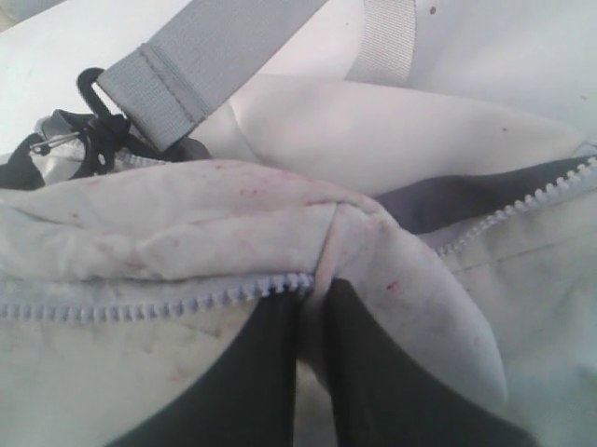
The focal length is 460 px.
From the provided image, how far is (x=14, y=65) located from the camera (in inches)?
16.95

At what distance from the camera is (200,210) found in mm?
124

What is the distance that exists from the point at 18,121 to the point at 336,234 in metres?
0.39

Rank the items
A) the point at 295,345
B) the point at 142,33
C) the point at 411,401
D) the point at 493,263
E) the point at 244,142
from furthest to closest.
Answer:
the point at 142,33 → the point at 244,142 → the point at 493,263 → the point at 295,345 → the point at 411,401

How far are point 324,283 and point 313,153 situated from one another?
119mm

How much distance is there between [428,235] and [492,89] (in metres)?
0.07

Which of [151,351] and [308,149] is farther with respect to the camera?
[308,149]

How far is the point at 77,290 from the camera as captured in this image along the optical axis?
0.12 m

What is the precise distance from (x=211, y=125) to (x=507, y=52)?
0.14 meters

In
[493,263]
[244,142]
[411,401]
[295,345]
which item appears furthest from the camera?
[244,142]

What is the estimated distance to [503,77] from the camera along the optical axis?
18.6 cm

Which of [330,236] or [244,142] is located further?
[244,142]

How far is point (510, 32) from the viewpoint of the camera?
0.621 ft

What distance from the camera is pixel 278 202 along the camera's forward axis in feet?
0.41

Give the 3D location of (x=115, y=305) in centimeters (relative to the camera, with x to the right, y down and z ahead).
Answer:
(-4.6, 2.6, 11.7)

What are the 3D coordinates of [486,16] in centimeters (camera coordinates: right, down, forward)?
(8.0, -8.0, 19.7)

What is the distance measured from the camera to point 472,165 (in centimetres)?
18.7

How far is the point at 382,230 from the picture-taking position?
124 millimetres

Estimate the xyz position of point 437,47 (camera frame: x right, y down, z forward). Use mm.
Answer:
(63, -70, 208)

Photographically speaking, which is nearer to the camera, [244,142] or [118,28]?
[244,142]

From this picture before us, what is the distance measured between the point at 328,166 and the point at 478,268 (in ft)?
0.27

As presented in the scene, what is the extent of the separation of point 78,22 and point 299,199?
1.152ft

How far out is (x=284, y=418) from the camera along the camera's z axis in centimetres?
8.4
